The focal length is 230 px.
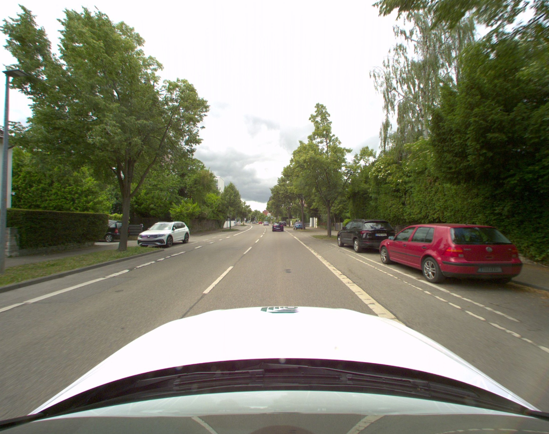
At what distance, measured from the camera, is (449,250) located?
16.7 feet

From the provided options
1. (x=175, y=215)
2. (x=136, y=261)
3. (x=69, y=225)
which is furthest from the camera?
(x=175, y=215)

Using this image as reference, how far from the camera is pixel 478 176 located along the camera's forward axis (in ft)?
23.2

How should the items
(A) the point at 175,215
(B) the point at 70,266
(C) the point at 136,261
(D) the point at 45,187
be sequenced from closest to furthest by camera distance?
(B) the point at 70,266, (C) the point at 136,261, (D) the point at 45,187, (A) the point at 175,215

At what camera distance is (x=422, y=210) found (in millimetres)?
11941

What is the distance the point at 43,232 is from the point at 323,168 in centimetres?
1541

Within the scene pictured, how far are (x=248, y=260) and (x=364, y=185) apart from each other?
13.4 meters

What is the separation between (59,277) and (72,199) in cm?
1644

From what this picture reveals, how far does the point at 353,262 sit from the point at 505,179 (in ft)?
15.8

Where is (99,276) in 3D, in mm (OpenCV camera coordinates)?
(-5301, 1773, 6916)

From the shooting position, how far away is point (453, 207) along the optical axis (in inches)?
374

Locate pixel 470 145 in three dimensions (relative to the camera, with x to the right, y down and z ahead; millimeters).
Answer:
(5256, -1886, 6059)

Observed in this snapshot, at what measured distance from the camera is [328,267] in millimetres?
7375

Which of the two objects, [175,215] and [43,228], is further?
[175,215]

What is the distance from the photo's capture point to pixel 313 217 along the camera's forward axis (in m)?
50.5

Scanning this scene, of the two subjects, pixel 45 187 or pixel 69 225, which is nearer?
pixel 69 225

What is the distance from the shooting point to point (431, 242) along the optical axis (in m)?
5.60

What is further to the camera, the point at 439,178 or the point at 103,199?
the point at 103,199

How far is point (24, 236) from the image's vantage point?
1023cm

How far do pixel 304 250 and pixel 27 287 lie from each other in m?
9.78

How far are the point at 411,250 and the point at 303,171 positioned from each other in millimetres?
13672

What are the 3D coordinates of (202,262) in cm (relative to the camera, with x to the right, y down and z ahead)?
(-278, 174, 886)

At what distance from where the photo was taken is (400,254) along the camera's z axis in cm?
691
